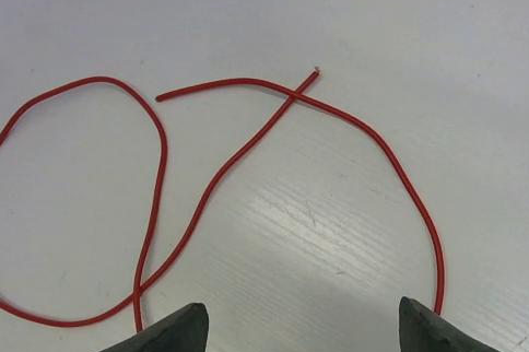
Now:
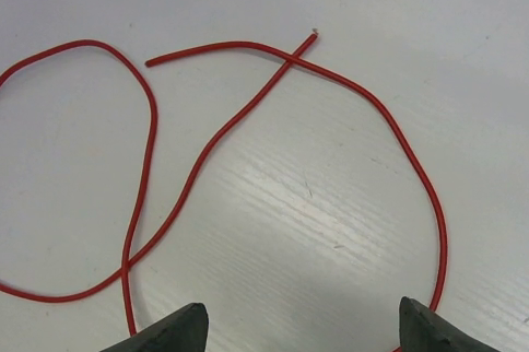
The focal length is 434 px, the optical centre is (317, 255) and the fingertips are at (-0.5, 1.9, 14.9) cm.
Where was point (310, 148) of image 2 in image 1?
[313, 179]
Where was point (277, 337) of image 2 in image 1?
out of view
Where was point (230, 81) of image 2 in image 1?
[236, 116]
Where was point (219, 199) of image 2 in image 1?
[226, 228]
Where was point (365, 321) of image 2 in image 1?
[368, 344]
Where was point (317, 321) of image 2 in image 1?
[321, 344]
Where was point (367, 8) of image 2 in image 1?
[366, 46]
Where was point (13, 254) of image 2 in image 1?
[29, 280]
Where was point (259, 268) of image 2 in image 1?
[265, 293]
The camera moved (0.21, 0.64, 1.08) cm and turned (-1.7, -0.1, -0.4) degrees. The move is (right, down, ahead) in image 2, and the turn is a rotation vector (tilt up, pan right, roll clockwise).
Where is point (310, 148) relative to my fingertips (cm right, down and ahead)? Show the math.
In image 1: (313, 179)
Lens distortion: small
Without the rotation = (313, 179) rotated by (1.7, 0.1, 0.4) degrees = (314, 166)
Disparity in y = 166 - 148 = 18 px
Pixels from centre = 166 - 255 = -89 px
Depth = (focal length * move down - pixels from centre * move ahead) / disparity = (434 * 0.64 - (-89) * 1.08) / 18 = (277.76 - (-96.12)) / 18 = 373.88 / 18 = 20.8 cm
Right of the camera = (x - centre x) * depth / focal length = (310 - 317) * 20.8 / 434 = -0.3 cm
Down from the camera = (y - centre y) * depth / focal length = (148 - 255) * 20.8 / 434 = -5.1 cm
From the fingertips = (right, down, depth) - fingertips = (-0.3, -5.1, 20.8) - (-0.5, 1.9, 14.9) = (0.2, -7.0, 5.9) cm
Would closing now pinch that exact spot? no
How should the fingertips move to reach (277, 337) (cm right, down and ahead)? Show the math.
In image 1: out of view, so can't triangulate
Estimated depth ≈ 20.4 cm
Right of the camera = (x - centre x) * depth / focal length = (277 - 317) * 20.4 / 434 = -1.9 cm
Down from the camera = (y - centre y) * depth / focal length = (337 - 255) * 20.4 / 434 = 3.9 cm
From the fingertips = (right, down, depth) - fingertips = (-1.9, 3.9, 20.4) - (-0.5, 1.9, 14.9) = (-1.4, 2.0, 5.5) cm
Would closing now pinch that exact spot? no
